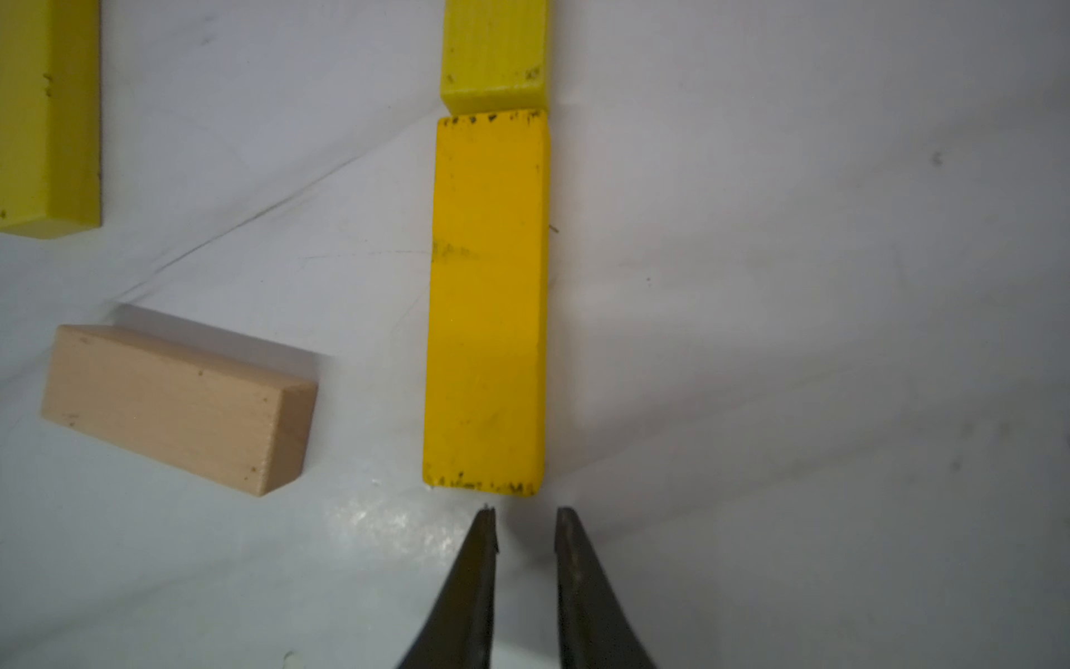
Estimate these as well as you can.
> the deep-yellow plank at x=486, y=302, width
Measure in inches. Answer in a sentence.
That'd be about 1.2 in.
> Tell me the distance from the viewpoint to the deep-yellow plank at x=486, y=302. Measure in inches. Answer in a sentence.
The deep-yellow plank at x=486, y=302 sits about 3.6 in away.
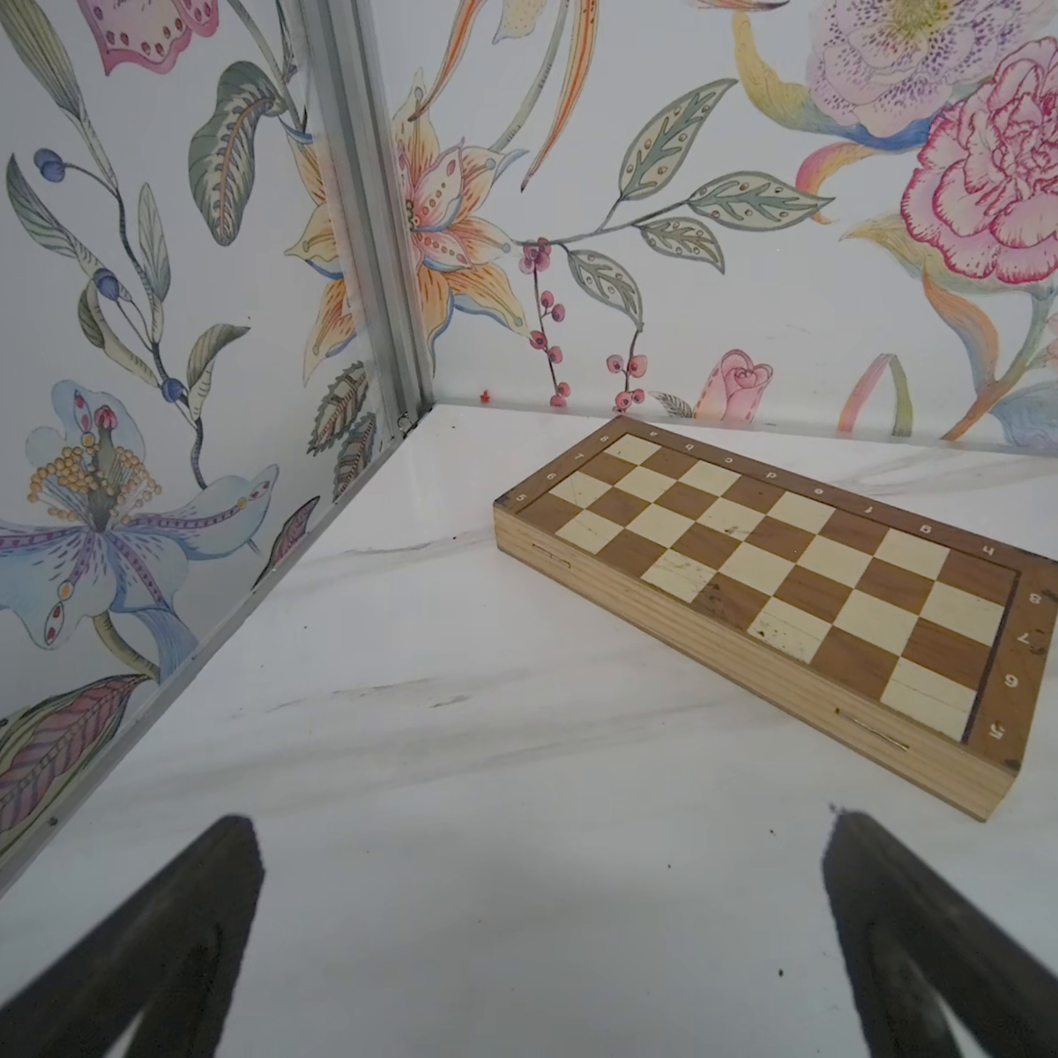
> Tell me the distance from the viewpoint to the white marbled worktop at x=440, y=752. Measure in inches. Answer in a sentence.
The white marbled worktop at x=440, y=752 sits about 9.5 in away.
